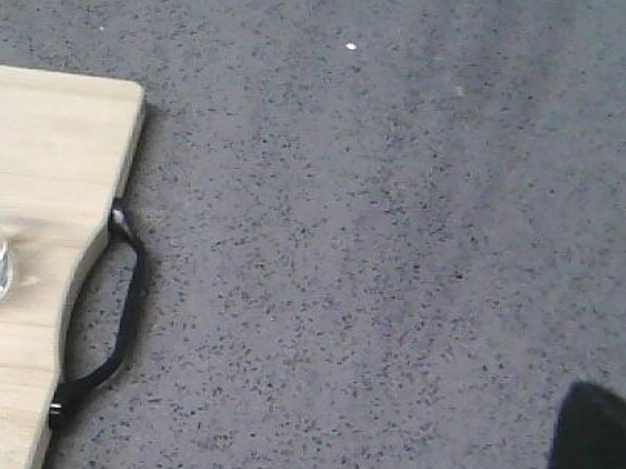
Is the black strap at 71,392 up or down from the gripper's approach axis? Shift down.
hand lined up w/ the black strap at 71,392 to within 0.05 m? No
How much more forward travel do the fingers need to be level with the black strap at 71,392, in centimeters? Looks like 14.8 cm.
